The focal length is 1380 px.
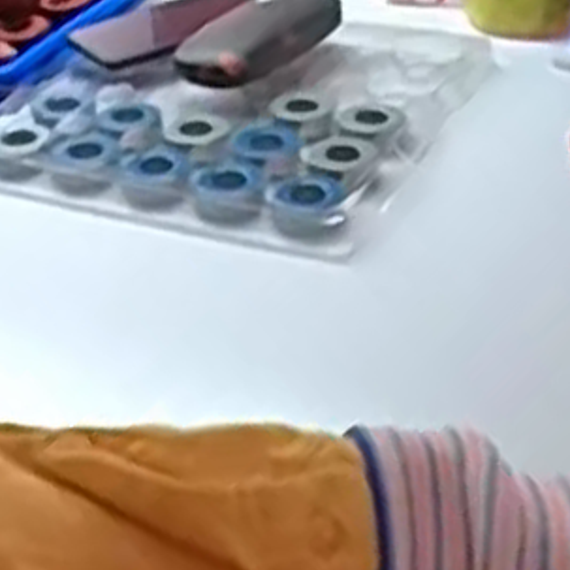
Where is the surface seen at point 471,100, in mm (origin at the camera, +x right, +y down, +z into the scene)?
(130, -129, 964)

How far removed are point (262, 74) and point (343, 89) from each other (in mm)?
59

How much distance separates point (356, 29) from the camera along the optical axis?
104.2 centimetres

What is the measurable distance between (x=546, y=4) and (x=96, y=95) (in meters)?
0.348

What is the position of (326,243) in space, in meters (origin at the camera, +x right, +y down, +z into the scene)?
(0.024, -0.025, 0.825)

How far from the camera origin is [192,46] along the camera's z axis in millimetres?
990

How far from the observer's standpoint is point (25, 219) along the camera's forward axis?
2.906ft

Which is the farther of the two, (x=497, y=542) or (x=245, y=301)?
(x=245, y=301)

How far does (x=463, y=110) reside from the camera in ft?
3.127

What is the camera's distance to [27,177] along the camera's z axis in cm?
90.9

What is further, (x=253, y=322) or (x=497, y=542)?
(x=253, y=322)

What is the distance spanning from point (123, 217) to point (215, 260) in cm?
7.4

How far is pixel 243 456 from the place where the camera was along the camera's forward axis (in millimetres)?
345

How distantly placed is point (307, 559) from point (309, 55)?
0.712 metres

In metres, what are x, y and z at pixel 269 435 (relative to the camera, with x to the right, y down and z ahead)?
(-0.004, 0.038, 0.353)

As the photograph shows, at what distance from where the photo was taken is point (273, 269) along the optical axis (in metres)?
0.823

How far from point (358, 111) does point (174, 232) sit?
17.4 centimetres

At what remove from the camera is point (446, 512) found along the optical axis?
1.137ft

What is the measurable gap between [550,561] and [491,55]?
2.388 feet

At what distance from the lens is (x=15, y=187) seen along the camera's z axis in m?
0.905
